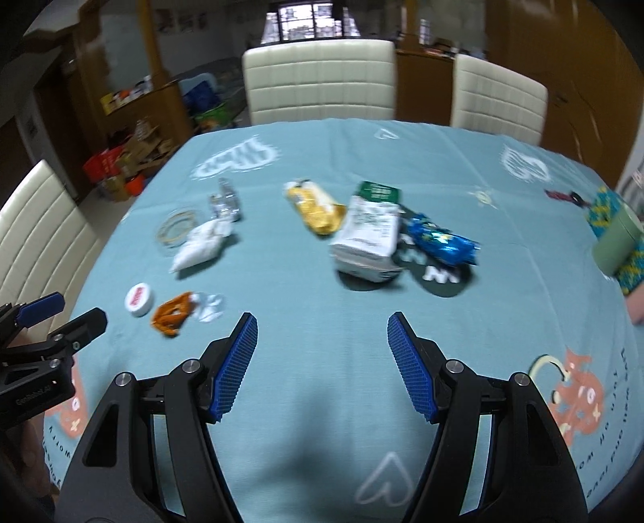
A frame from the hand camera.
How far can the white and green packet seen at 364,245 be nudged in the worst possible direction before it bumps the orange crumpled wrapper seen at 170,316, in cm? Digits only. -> 14
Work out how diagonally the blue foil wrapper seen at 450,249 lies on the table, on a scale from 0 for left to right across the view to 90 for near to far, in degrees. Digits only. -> 64
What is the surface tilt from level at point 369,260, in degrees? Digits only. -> 63
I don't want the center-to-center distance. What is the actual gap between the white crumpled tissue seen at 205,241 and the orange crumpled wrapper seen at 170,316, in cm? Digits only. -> 4
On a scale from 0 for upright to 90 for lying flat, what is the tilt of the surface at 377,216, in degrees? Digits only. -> 86
